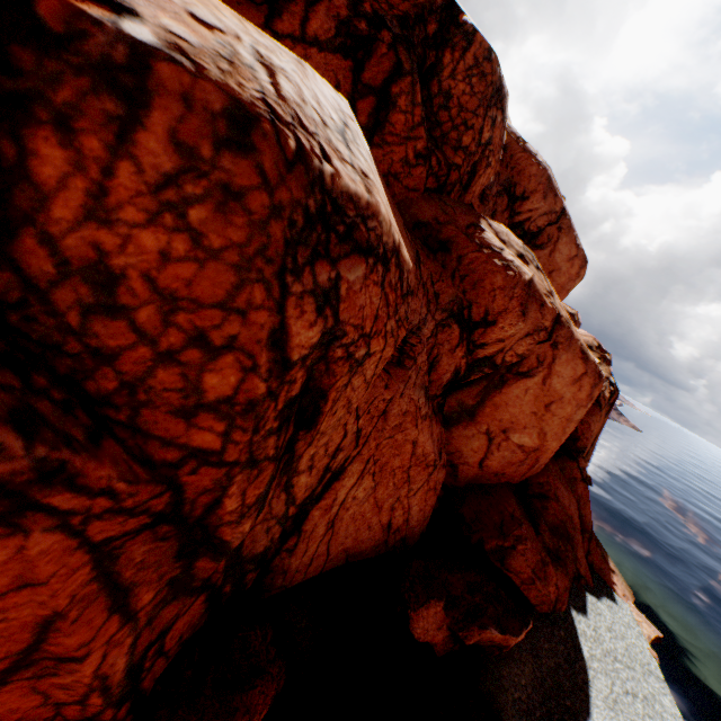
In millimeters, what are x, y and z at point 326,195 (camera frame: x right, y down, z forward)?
(-515, -2475, 5406)

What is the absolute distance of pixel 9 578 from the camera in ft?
14.0

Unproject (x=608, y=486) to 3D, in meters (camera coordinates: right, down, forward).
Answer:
(35.70, 18.05, 51.81)

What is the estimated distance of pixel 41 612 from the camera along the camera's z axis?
4.70 metres

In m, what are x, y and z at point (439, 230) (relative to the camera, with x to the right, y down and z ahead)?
(3.39, -5.55, 15.37)

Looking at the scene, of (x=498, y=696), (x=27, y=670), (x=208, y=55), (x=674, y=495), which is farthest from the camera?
(x=674, y=495)

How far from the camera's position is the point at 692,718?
19500 millimetres

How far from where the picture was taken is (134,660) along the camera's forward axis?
629cm

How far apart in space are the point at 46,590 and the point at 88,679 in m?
2.32

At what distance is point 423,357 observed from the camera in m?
13.1

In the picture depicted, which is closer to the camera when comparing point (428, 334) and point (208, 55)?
point (208, 55)

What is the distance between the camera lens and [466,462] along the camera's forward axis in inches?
797

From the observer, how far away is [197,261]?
450cm

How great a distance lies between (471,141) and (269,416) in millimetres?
15693

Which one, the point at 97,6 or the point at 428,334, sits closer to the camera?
the point at 97,6

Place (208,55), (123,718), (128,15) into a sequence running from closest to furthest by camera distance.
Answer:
1. (128,15)
2. (208,55)
3. (123,718)

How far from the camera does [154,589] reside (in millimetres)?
6129

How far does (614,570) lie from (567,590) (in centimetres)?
1259

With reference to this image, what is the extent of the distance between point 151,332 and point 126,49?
2985mm

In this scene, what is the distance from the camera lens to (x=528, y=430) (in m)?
20.5

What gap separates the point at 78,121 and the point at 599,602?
30.9m

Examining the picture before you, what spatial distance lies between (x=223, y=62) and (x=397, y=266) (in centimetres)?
464
